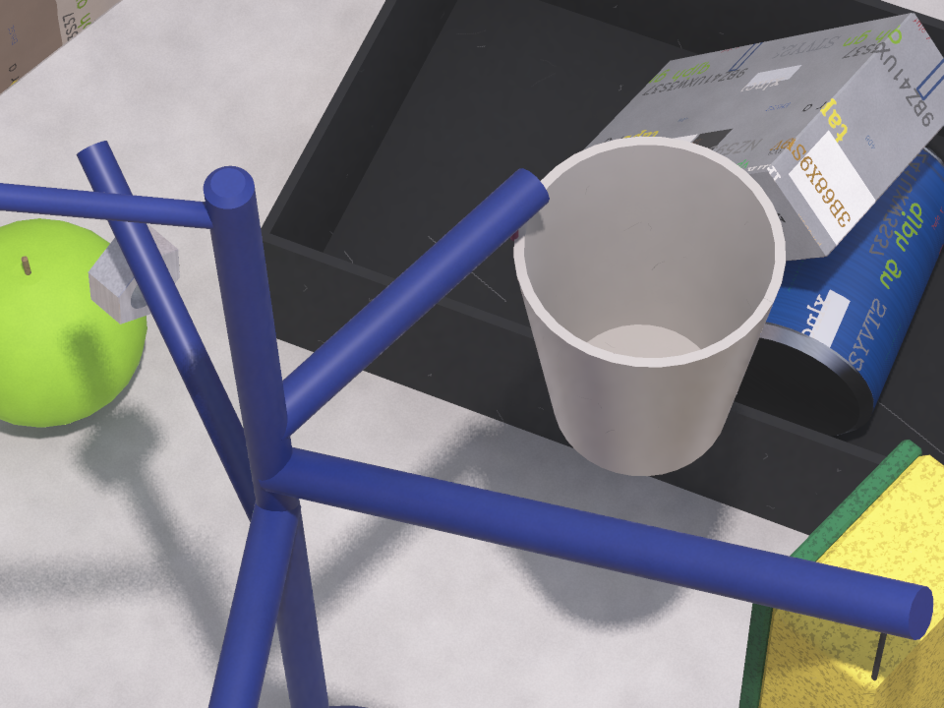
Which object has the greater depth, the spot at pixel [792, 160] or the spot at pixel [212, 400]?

the spot at pixel [792, 160]

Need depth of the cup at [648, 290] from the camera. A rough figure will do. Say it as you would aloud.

ninety-nine centimetres

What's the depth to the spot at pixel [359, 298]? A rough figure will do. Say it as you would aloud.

one hundred twenty-four centimetres

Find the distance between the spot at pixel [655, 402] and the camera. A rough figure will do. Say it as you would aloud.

ninety-two centimetres

